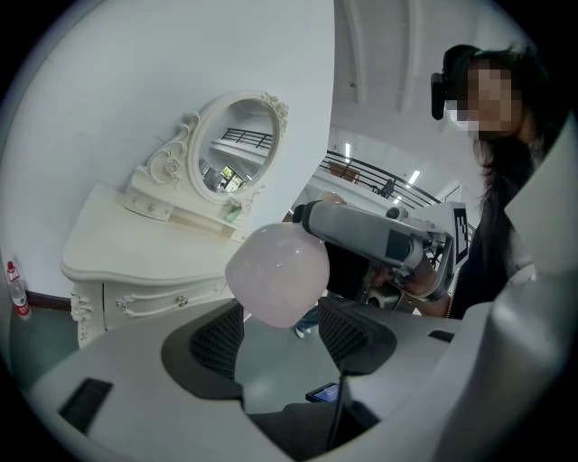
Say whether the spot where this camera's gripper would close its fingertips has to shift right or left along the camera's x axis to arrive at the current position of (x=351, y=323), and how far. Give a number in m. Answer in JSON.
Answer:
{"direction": "right", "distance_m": 0.026}

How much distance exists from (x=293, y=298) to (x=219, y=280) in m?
0.476

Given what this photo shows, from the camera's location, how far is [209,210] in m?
0.685

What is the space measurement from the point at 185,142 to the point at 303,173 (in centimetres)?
108.0

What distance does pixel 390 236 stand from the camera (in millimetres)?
75

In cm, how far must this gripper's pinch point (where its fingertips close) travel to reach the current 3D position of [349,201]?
330.1

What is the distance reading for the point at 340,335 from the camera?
6.7cm

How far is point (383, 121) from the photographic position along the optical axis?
2.951 meters

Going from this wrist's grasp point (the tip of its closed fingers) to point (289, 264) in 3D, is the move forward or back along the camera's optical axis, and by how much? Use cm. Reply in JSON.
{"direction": "back", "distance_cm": 2.5}

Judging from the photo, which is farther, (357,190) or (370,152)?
(370,152)

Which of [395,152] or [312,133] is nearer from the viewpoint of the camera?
[312,133]

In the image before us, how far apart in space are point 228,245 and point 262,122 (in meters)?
0.748

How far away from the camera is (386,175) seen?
9.913 feet

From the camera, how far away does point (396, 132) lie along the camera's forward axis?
294.2cm

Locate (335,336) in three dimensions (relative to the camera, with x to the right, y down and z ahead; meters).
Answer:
(0.031, 0.068, 0.072)

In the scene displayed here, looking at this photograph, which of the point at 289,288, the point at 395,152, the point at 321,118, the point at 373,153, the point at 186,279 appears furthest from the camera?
the point at 373,153

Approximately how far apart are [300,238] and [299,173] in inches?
49.38

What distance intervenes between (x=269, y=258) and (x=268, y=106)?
868 mm

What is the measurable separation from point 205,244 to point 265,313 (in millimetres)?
604

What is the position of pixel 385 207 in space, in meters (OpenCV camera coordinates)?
(2.113, -0.498, 2.568)

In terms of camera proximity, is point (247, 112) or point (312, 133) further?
point (312, 133)

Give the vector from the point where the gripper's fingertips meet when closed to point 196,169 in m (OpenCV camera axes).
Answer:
(-0.413, -0.323, 0.398)

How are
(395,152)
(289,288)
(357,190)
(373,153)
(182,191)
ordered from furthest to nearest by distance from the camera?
(373,153), (395,152), (357,190), (182,191), (289,288)

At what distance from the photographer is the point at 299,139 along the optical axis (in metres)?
0.936

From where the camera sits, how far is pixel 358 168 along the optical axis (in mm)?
3207

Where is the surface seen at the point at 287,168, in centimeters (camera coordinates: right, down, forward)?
(-0.2, -49.3, 102.8)

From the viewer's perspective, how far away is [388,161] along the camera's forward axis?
3.936 metres
